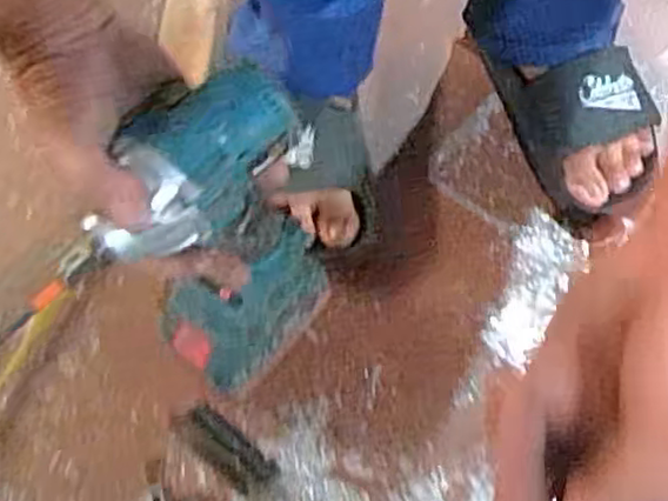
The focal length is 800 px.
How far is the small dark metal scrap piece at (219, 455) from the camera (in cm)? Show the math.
Opposite edges: (184, 411), (268, 489)
Real span ≈ 8.3 cm
Span in pixels = √((268 - 184)² + (489 - 411)²) = 115 px
Distance from the camera = focal length · real span / span in pixels = 800 · 8.3 / 115 = 57.7 cm
